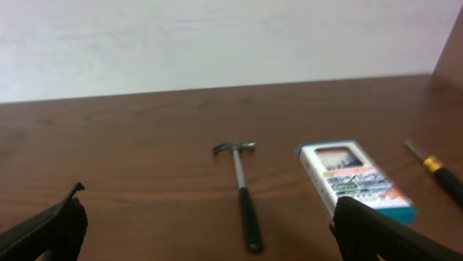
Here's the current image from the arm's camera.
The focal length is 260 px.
Relative to the TCP, is the screwdriver at pixel <448, 181> off to the right? Return JSON. Answer: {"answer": true}
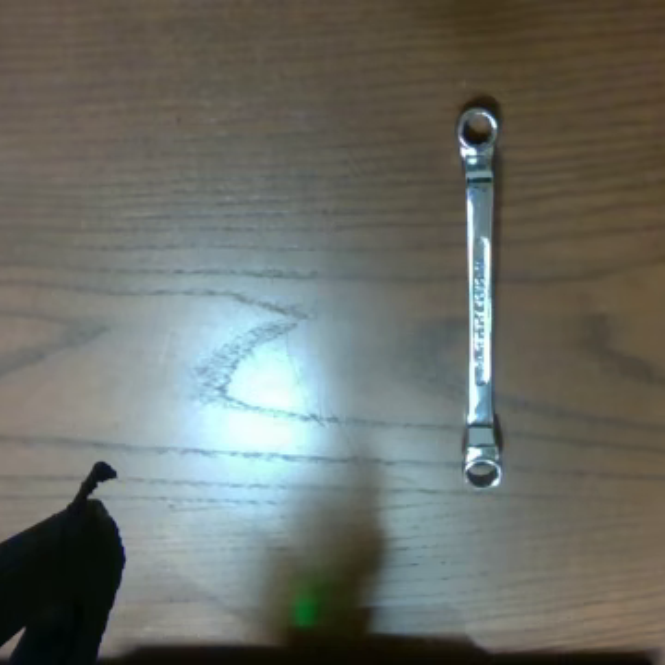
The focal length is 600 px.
Relative to the TCP, is the shiny metal wrench at pixel <477, 128> off to the right? Return JSON. Answer: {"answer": true}
